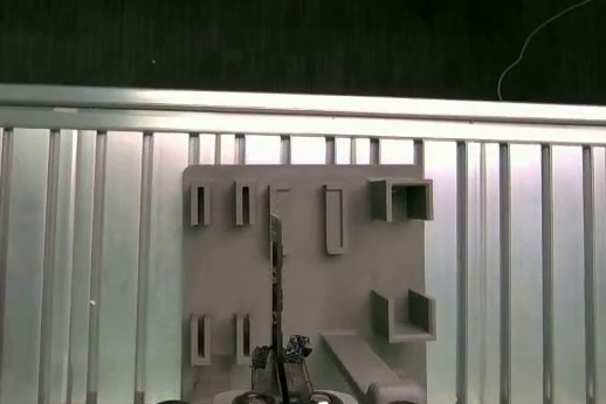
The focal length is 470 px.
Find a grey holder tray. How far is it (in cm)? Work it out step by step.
Location: (355, 219)
Endpoints: (184, 288), (424, 288)
Size in the image = 424 - 184 = 240 px
Physical size: about 20.5 cm
Distance from the camera = focal length * physical size / size in the image = 470 * 20.5 / 240 = 40.1 cm
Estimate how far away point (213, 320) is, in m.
0.388
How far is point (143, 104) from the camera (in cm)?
40.1
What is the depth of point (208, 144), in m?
0.401
